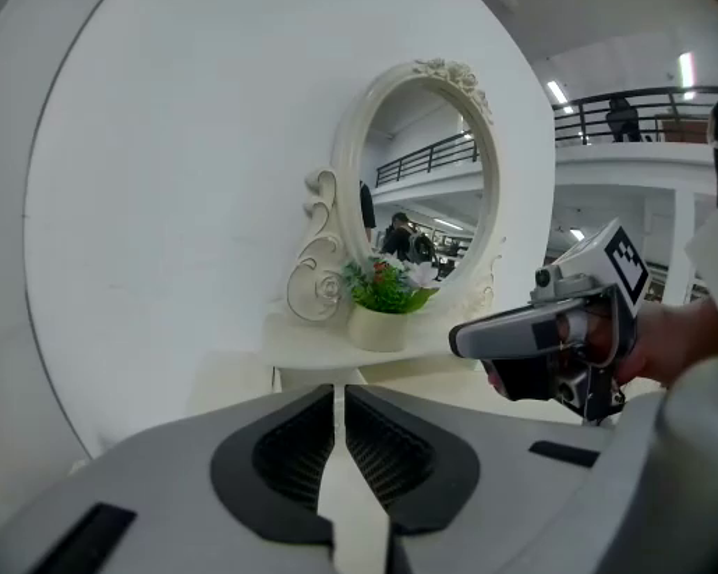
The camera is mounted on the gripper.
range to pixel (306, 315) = 0.433 meters.
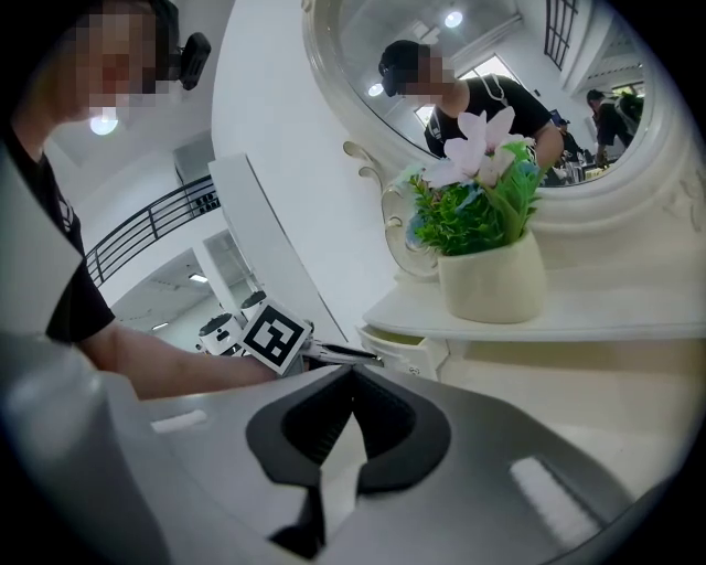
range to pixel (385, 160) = 0.237 meters.
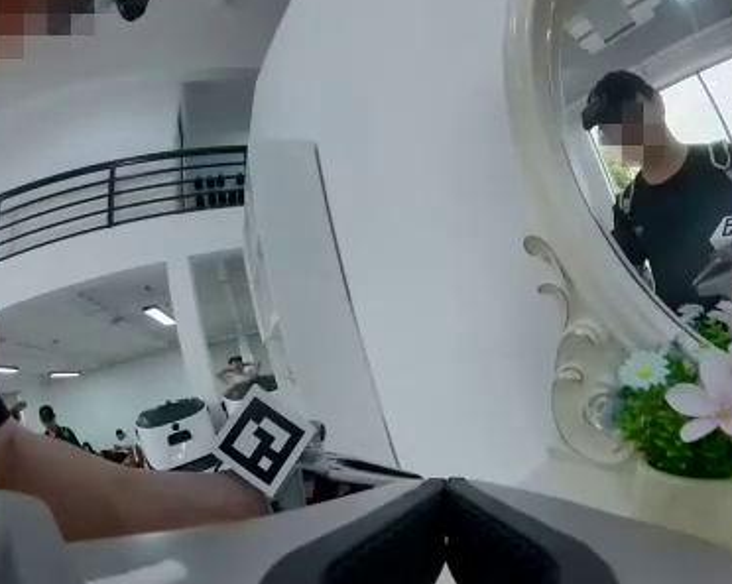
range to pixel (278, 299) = 0.996 meters.
